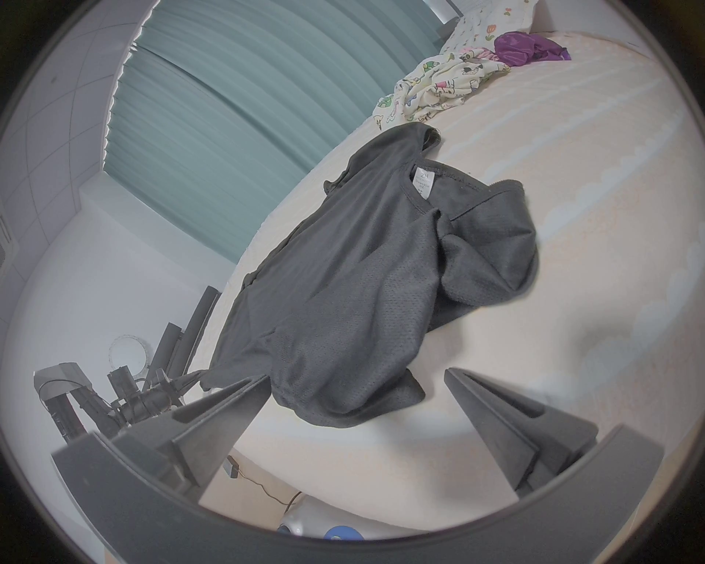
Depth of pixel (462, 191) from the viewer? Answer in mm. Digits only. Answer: 132
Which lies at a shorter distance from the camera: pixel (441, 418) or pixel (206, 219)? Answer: pixel (441, 418)
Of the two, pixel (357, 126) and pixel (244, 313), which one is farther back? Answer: pixel (357, 126)
